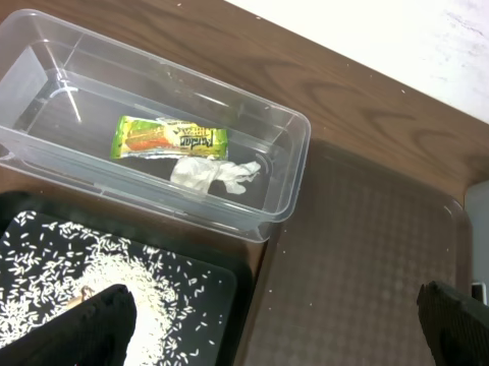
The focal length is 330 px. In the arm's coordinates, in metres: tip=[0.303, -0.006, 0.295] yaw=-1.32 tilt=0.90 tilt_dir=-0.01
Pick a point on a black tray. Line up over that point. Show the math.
Black tray: at (3, 206)
Spot straight below the gripper: (186, 315)
Gap right in the image ≈ -0.198 m
Gap up in the image ≈ 0.102 m
Image right, in the arm's axes = (cos(yaw), sin(yaw)) = (cos(-1.32), sin(-1.32)) = (0.248, -0.969)
Image up, in the arm's axes = (-sin(yaw), cos(yaw)) = (0.969, 0.248)
Move = gap right × image right + gap up × image up = -0.198 × (0.248, -0.969) + 0.102 × (0.969, 0.248) = (0.050, 0.217) m
Target = tip + move = (0.303, -0.006) + (0.050, 0.217) = (0.353, 0.211) m
Distance to move = √(0.050² + 0.217²) = 0.223 m
Lined up to begin with (within 0.02 m)? 0.223 ≥ 0.02, so no
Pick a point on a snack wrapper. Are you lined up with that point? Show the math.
Snack wrapper: at (164, 137)
Spot straight below the gripper: (186, 315)
Gap right in the image ≈ -0.050 m
Gap up in the image ≈ 0.205 m
Image right, in the arm's axes = (cos(yaw), sin(yaw)) = (cos(-1.32), sin(-1.32)) = (0.248, -0.969)
Image up, in the arm's axes = (-sin(yaw), cos(yaw)) = (0.969, 0.248)
Move = gap right × image right + gap up × image up = -0.050 × (0.248, -0.969) + 0.205 × (0.969, 0.248) = (0.186, 0.099) m
Target = tip + move = (0.303, -0.006) + (0.186, 0.099) = (0.489, 0.093) m
Distance to move = √(0.186² + 0.099²) = 0.211 m
Lined up (within 0.02 m)? 0.211 ≥ 0.02, so no
